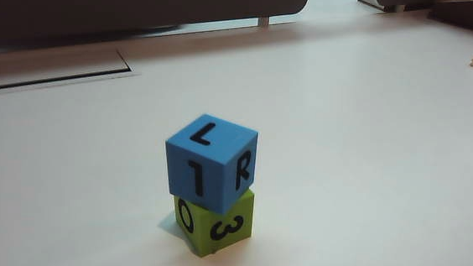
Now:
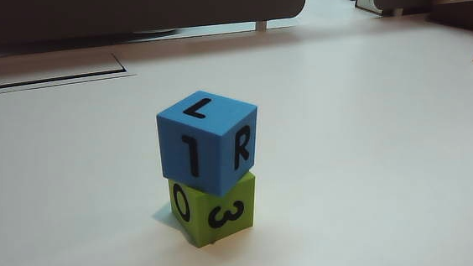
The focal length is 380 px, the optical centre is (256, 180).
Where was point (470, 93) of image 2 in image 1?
[464, 101]
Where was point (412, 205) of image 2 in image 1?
[399, 218]
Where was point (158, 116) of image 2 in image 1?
[167, 142]
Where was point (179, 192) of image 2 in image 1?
[183, 206]
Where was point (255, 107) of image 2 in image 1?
[256, 133]
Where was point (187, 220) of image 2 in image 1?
[190, 231]
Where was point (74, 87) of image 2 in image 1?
[80, 87]
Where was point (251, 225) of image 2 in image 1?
[249, 235]
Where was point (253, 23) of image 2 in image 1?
[256, 19]
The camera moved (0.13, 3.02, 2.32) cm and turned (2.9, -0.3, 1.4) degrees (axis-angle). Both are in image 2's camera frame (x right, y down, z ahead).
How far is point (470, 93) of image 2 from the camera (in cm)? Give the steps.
Match in image 1: (464, 101)
Lens distortion: small
Without the rotation = (464, 101) rotated by (-2.9, 0.3, -1.4) degrees = (463, 116)
Shift in y = 116 - 93 = 23 px
Pixels from centre = 116 - 180 = -64 px
Depth = (focal length × move down - pixels from centre × move ahead) / shift = (380 × 3.02 - (-64) × 2.32) / 23 = (1147.6 - (-148.48)) / 23 = 1296.08 / 23 = 56.4 cm
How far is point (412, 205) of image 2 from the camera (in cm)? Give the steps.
Match in image 1: (399, 218)
Lens distortion: small
Without the rotation = (399, 218) rotated by (-2.9, 0.3, -1.4) degrees = (403, 234)
Shift in y = 234 - 205 = 29 px
Pixels from centre = 234 - 180 = 54 px
Depth = (focal length × move down - pixels from centre × move ahead) / shift = (380 × 3.02 - 54 × 2.32) / 29 = (1147.6 - 125.28) / 29 = 1022.32 / 29 = 35.3 cm
